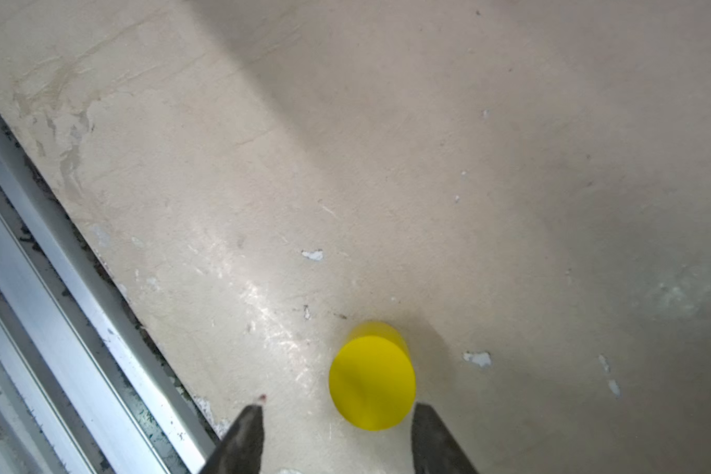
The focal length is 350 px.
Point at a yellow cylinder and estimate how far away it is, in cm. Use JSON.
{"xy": [373, 379], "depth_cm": 12.3}
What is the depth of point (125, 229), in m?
0.172
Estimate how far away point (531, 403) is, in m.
0.142
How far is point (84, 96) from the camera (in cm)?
18.0
